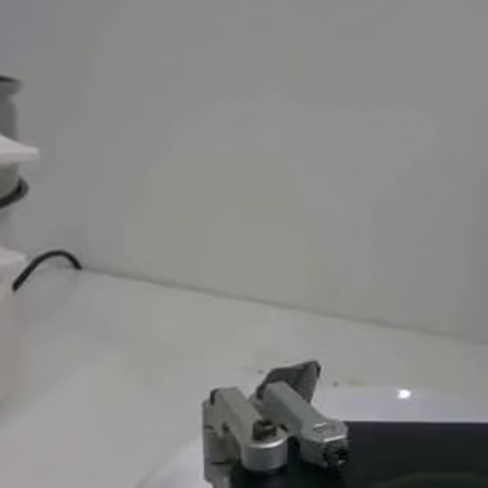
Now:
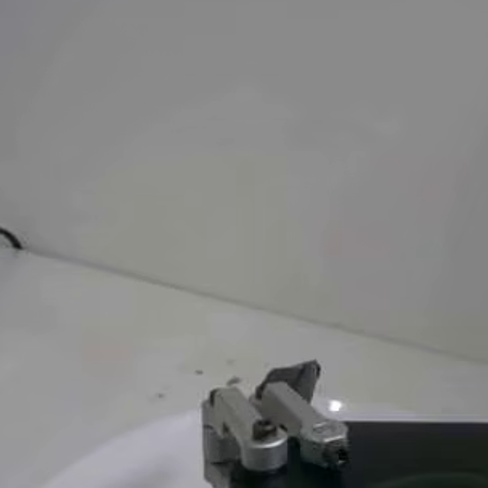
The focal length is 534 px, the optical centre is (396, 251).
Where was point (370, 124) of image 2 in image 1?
[398, 134]
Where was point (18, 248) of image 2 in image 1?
[79, 268]
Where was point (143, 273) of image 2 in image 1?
[194, 285]
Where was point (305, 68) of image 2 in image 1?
[335, 85]
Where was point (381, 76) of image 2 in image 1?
[406, 88]
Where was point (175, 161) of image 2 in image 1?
[218, 179]
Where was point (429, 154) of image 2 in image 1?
[455, 159]
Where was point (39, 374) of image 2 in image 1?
[120, 382]
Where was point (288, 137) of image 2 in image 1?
[322, 150]
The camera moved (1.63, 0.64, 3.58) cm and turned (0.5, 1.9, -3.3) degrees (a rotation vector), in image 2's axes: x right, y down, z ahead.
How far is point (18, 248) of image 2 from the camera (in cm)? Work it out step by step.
In image 1: (79, 268)
Lens distortion: small
With the camera's turn undone = (79, 268) rotated by (-0.5, -1.9, 3.3) degrees = (54, 254)
Parallax in x = 54 - 18 = 36 px
Pixels from centre = 54 - 396 = -342 px
Depth = (focal length × move right - pixels from centre × move ahead) / parallax = (534 × 1.63 - (-342) × 3.58) / 36 = (870.42 - (-1224.36)) / 36 = 2094.78 / 36 = 58.2 cm
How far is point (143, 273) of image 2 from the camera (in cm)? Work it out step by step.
In image 1: (194, 285)
Lens distortion: small
With the camera's turn undone = (194, 285) rotated by (-0.5, -1.9, 3.3) degrees = (172, 278)
Parallax in x = 172 - 143 = 29 px
Pixels from centre = 172 - 396 = -224 px
Depth = (focal length × move right - pixels from centre × move ahead) / parallax = (534 × 1.63 - (-224) × 3.58) / 29 = (870.42 - (-801.92)) / 29 = 1672.34 / 29 = 57.7 cm
